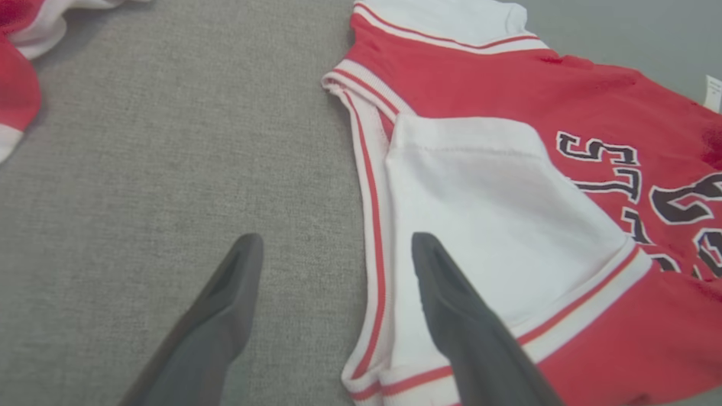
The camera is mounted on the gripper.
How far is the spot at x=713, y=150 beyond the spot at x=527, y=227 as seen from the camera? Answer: 10.7 centimetres
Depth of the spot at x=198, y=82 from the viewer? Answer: 17.9 centimetres
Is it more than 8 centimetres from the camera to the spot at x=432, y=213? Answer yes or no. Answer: yes
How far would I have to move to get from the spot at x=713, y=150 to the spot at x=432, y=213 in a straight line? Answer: 26.7 centimetres
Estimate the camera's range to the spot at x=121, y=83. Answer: 16.5 centimetres
